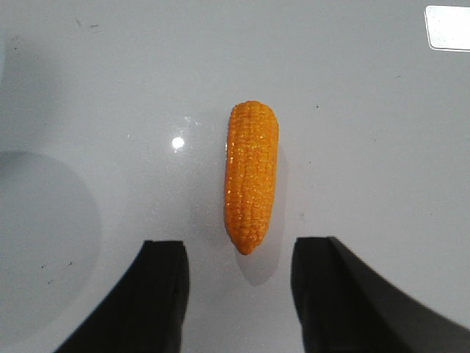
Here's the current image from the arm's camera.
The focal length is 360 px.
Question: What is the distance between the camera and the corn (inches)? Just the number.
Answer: 12.1

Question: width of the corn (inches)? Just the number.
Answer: 1.6

